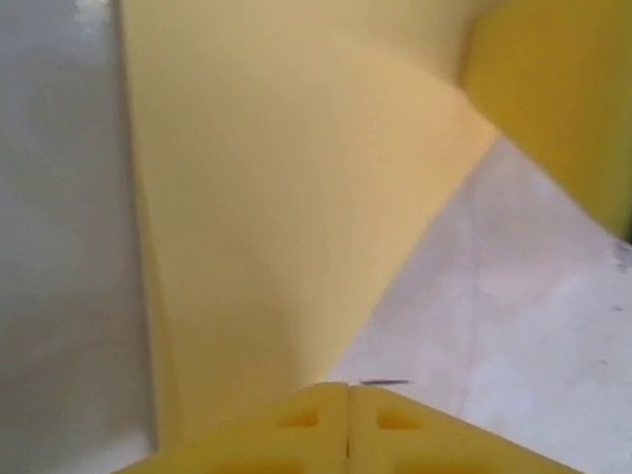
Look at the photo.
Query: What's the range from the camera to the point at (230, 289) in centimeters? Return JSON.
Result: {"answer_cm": 10.1}
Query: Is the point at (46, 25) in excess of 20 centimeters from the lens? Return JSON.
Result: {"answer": false}
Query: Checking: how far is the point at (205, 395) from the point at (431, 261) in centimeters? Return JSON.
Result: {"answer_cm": 4.3}
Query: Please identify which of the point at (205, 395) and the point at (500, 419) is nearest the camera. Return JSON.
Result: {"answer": "point at (205, 395)"}
